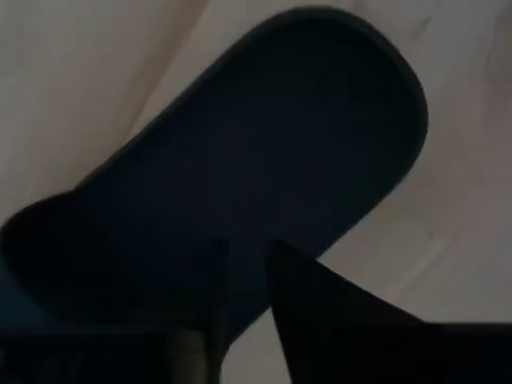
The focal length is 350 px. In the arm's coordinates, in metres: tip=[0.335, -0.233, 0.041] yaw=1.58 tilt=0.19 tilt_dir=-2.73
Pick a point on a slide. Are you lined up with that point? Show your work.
Slide: pixel (223, 203)
Spot straight below the gripper: (245, 228)
Gap right in the image ~ -0.009 m
Gap up in the image ~ 0.010 m
Image right, in the arm's axes = (cos(yaw), sin(yaw)) = (cos(1.58), sin(1.58)) = (-0.009, 1.000)
Image up, in the arm's axes = (-sin(yaw), cos(yaw)) = (-1.000, -0.009)
Move = gap right * image right + gap up * image up = -0.009 * (-0.009, 1.000) + 0.010 * (-1.000, -0.009) = (-0.010, -0.009) m
Target = tip + move = (0.335, -0.233) + (-0.010, -0.009) = (0.325, -0.242) m
Length of the move = sqrt((-0.010)**2 + (-0.009)**2) = 0.013 m
Lined up (within 0.02 m)? 0.013 < 0.02, so yes
